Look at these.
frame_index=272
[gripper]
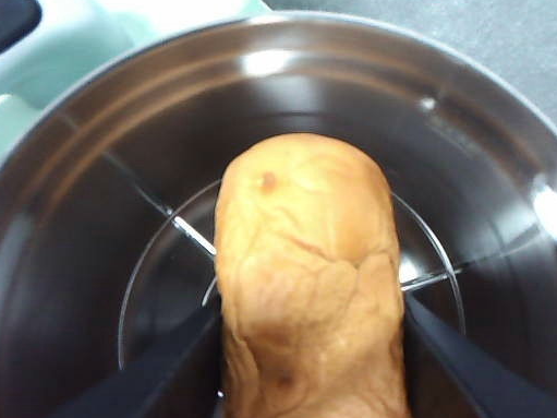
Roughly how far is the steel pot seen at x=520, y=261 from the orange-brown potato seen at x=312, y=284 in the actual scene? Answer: 58 mm
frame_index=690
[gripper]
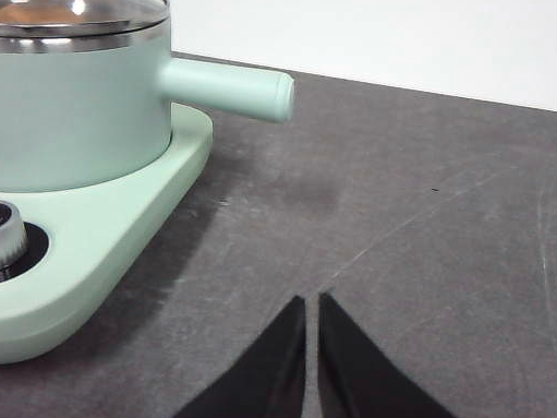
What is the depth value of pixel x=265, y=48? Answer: 708 mm
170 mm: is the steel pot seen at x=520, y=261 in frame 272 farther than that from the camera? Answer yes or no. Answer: no
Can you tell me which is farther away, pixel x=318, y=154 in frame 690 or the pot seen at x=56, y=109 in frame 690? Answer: pixel x=318, y=154 in frame 690
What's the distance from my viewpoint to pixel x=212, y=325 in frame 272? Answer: 107 mm
